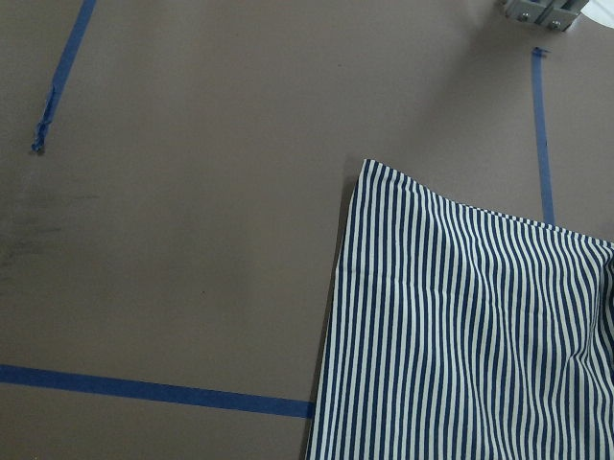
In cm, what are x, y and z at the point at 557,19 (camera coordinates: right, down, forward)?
(24.1, -20.6, 42.7)

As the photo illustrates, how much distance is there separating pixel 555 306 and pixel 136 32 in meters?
0.391

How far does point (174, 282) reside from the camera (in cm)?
29.9

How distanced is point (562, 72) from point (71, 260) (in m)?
0.452

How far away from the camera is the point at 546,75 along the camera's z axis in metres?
0.418

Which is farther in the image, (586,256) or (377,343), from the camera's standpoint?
(586,256)

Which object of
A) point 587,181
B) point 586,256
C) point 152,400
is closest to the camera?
point 152,400

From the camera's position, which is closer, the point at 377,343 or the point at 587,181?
the point at 377,343

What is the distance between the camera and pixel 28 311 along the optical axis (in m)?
0.278

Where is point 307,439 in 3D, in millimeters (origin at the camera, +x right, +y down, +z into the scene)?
(0, 130, 279)

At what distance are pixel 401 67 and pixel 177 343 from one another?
29.3 centimetres

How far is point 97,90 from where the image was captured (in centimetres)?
33.8

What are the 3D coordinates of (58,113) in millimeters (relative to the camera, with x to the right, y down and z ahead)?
(-183, -87, 326)

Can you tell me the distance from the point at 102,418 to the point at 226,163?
188mm

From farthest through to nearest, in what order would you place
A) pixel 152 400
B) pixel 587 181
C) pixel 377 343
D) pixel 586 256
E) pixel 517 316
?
pixel 587 181, pixel 586 256, pixel 517 316, pixel 377 343, pixel 152 400

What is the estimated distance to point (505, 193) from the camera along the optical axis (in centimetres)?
36.6

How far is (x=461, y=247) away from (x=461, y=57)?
18.9cm

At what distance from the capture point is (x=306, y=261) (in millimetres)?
319

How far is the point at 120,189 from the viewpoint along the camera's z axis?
31.5 centimetres

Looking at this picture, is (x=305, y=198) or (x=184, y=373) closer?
(x=184, y=373)

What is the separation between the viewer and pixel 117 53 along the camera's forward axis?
351 millimetres

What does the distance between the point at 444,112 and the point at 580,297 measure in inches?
7.19

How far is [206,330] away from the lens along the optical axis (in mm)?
292
